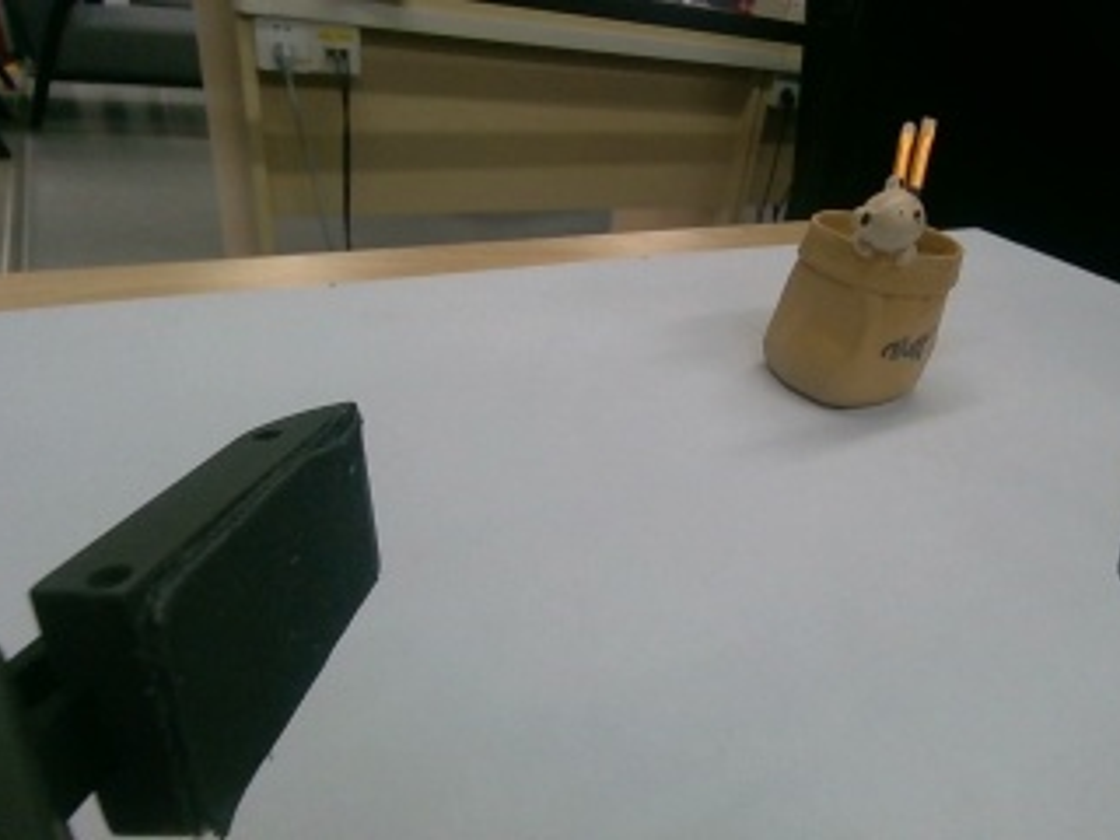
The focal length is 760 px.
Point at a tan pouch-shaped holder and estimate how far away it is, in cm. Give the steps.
Location: (855, 320)
Endpoints: (786, 285), (935, 337)
Size in the image = √((935 - 786)² + (337 - 285)²) = 158 px
True size ≈ 7.4 cm
Distance from the camera = focal length · true size / size in the image = 760 · 7.4 / 158 = 35.6 cm
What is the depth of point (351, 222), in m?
1.567
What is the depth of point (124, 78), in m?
3.092
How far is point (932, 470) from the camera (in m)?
0.328
